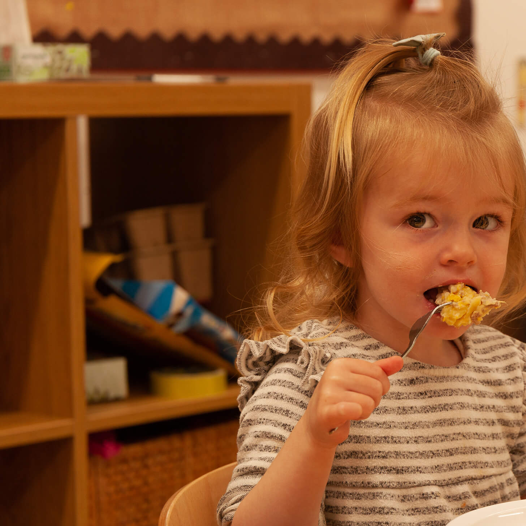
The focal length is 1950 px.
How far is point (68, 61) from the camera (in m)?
1.653
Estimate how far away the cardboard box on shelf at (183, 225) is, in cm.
186.8
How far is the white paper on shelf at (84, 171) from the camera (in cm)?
198.3
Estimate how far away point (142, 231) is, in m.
1.815
